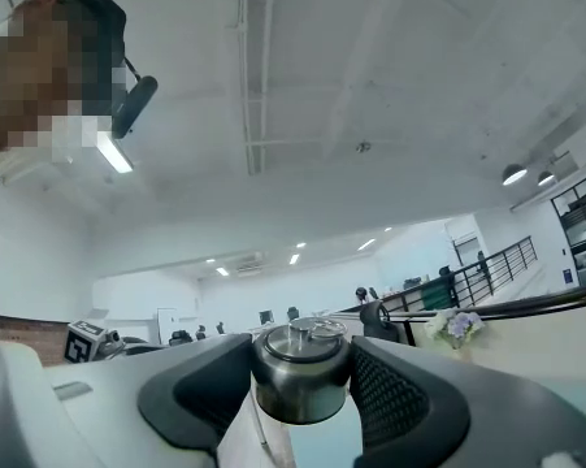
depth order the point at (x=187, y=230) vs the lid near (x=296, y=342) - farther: The point at (x=187, y=230)
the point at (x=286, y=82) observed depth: 194 cm
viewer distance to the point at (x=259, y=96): 191 cm
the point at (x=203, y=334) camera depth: 418 cm
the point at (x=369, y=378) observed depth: 7 cm
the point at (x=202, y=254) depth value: 259 cm
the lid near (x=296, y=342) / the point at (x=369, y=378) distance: 4 cm
